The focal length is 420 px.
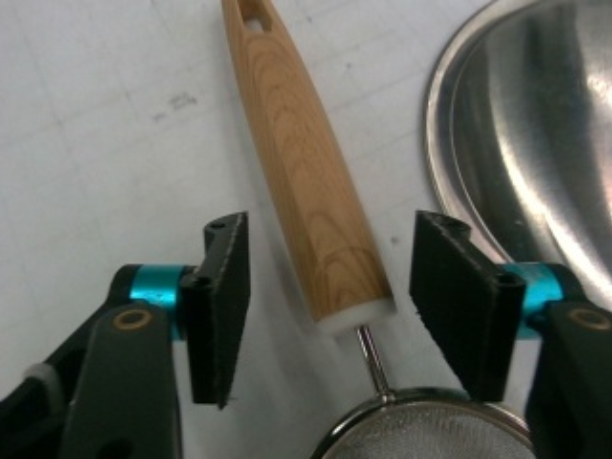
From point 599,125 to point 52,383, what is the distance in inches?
6.06

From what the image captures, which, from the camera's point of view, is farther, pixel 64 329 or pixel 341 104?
pixel 341 104

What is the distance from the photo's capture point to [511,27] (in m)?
0.145

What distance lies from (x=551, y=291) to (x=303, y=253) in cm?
5.2

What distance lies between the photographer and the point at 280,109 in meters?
0.116

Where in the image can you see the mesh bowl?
[423,431]

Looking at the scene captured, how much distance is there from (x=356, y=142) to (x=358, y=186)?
1.5cm

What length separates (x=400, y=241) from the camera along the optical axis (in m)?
0.122

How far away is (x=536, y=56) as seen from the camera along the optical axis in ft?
0.458

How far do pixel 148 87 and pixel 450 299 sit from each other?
117mm

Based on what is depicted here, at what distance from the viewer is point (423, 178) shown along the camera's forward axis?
129 mm

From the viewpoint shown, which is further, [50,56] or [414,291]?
[50,56]

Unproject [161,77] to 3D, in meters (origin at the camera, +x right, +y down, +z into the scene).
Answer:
(-0.050, -0.052, 0.140)

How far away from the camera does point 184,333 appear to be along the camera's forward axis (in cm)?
7.0

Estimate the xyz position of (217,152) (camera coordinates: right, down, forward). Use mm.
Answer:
(-28, -25, 131)

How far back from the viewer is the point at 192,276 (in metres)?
0.072

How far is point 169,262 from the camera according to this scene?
0.389ft

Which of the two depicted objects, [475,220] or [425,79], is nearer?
[475,220]
